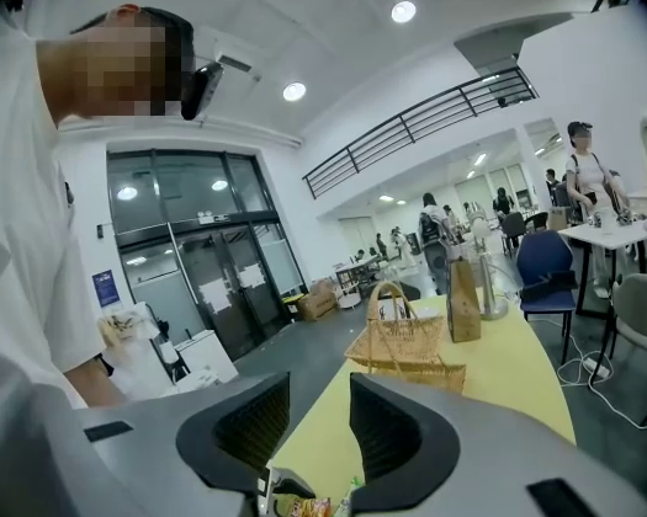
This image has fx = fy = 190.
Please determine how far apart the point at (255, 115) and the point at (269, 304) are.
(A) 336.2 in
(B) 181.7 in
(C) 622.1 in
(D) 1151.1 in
(B)
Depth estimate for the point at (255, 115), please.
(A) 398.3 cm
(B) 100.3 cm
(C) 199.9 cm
(A)
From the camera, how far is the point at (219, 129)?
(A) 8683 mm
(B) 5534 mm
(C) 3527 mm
(C)
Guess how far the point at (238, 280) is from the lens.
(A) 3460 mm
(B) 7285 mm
(A)
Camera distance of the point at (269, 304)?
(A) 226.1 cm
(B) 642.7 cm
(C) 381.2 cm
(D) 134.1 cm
(C)
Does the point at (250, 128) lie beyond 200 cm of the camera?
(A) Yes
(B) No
(A)
